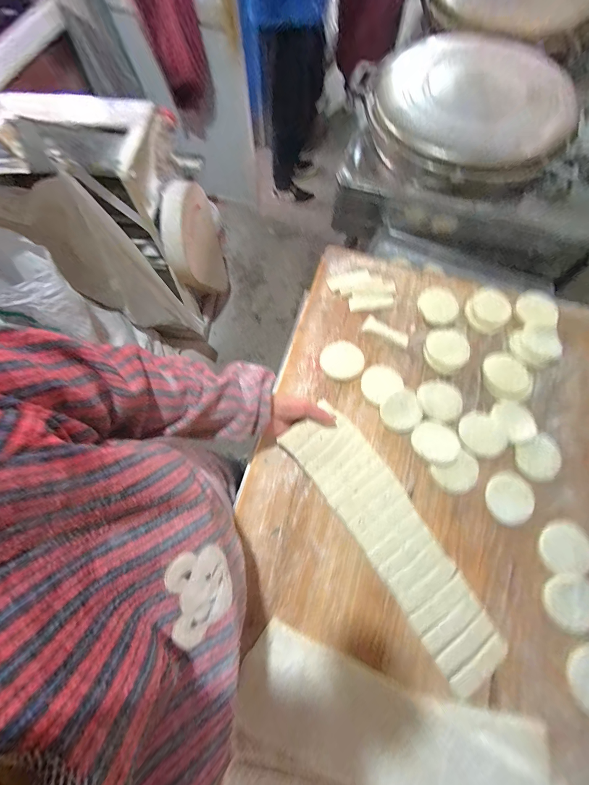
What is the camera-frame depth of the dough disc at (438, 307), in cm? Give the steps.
Opposite edges: (417, 306), (459, 306)
True span across the view ≈ 8.5 cm
Apparent span = 459 - 417 = 42 px
Focal length ≈ 300 px
Distance from the camera = focal length * true span / apparent span = 300 * 8.5 / 42 = 60.7 cm
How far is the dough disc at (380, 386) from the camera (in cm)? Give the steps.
Opposite edges: (364, 396), (398, 373)
True span across the view ≈ 7.6 cm
Apparent span = sqrt((398 - 364)^2 + (396 - 373)^2) = 41 px
Distance from the camera = focal length * true span / apparent span = 300 * 7.6 / 41 = 55.6 cm
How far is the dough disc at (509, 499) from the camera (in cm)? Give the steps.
Opposite edges: (509, 472), (509, 527)
True span across the view ≈ 9.0 cm
Apparent span = 527 - 472 = 55 px
Distance from the camera = focal length * true span / apparent span = 300 * 9.0 / 55 = 49.1 cm
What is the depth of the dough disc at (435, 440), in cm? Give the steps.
Opposite edges: (411, 443), (460, 443)
True span across the view ≈ 8.4 cm
Apparent span = 460 - 411 = 49 px
Distance from the camera = focal length * true span / apparent span = 300 * 8.4 / 49 = 51.4 cm
